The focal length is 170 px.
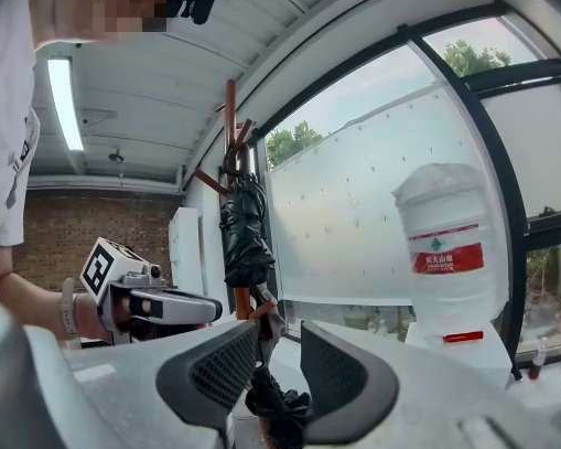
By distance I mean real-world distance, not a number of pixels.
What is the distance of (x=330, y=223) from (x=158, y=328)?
1144 millimetres

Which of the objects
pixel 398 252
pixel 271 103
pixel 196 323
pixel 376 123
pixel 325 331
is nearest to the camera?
pixel 325 331

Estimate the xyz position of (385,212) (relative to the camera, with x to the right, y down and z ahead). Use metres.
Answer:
(0.619, -0.082, 0.896)

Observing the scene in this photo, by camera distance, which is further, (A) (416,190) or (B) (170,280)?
(B) (170,280)

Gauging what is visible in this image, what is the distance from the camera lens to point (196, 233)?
2.020m

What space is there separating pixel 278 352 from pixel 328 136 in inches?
68.46

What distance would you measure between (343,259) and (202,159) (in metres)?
2.301

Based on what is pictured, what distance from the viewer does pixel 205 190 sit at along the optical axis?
7.202 feet

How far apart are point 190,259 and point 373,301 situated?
200.1 centimetres

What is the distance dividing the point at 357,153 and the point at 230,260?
1113 mm

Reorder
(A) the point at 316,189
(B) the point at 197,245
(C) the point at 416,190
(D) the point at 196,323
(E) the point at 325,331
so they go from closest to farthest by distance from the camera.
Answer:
(E) the point at 325,331, (D) the point at 196,323, (C) the point at 416,190, (A) the point at 316,189, (B) the point at 197,245

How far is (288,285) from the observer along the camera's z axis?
1.431 meters

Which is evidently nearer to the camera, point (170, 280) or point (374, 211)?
point (374, 211)

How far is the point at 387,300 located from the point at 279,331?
85.8 centimetres

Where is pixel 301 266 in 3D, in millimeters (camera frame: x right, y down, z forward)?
(172, 343, 1330)

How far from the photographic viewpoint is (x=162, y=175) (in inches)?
98.81

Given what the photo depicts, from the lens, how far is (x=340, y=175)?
1124 mm

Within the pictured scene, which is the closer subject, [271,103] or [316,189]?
[316,189]

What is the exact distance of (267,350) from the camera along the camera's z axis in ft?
0.995

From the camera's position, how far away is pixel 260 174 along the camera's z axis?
5.502 ft

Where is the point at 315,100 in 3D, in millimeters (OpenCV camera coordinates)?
(307, -1105, 1309)

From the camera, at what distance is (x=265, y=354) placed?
297 millimetres

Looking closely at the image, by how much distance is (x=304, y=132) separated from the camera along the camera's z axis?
1385mm
